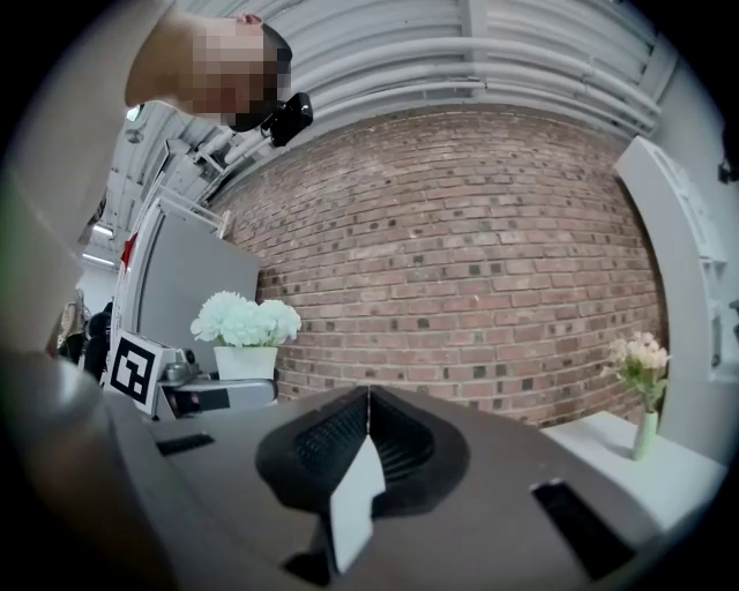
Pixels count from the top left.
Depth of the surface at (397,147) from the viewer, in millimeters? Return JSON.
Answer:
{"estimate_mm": 783}
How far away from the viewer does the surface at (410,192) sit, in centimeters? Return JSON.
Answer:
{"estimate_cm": 70.1}
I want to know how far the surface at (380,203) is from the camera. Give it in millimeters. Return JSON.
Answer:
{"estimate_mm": 733}
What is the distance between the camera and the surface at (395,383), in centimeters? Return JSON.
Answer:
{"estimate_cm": 57.0}
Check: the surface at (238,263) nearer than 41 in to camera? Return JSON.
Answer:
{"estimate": true}
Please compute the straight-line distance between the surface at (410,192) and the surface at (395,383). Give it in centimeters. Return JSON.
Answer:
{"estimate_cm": 78.3}
